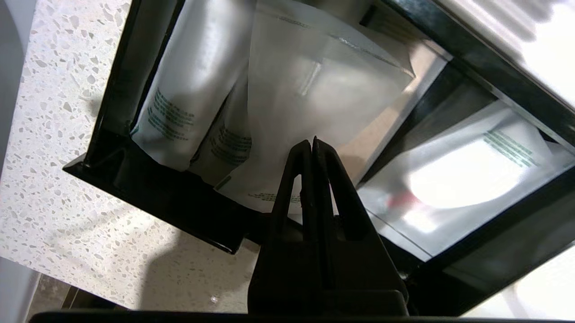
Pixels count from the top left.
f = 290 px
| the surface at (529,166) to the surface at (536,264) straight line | 47 millimeters |
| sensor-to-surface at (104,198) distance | 196 millimeters |
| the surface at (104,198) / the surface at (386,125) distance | 185 millimeters |
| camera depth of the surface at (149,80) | 137 millimeters |
